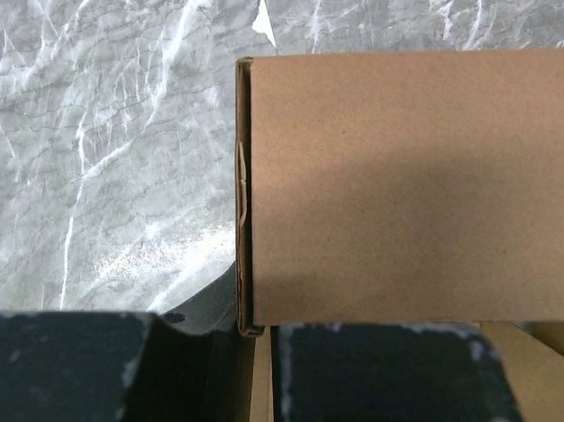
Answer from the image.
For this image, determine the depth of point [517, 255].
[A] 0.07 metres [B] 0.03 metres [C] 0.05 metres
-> A
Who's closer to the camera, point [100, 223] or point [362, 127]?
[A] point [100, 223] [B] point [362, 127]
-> B
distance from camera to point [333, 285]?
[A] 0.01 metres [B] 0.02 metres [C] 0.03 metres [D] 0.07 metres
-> D
